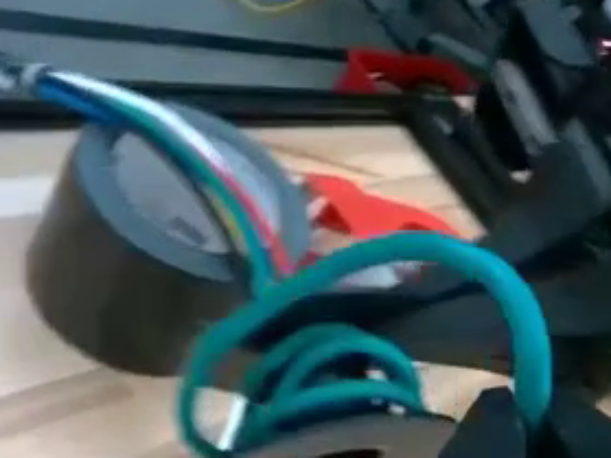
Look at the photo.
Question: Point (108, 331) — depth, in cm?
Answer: About 31.4 cm.

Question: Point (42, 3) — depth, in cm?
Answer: About 192.1 cm.

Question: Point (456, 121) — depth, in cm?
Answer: About 64.4 cm.

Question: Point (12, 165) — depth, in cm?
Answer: About 38.2 cm.

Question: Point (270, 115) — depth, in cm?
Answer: About 51.3 cm.

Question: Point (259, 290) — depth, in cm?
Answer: About 28.9 cm.

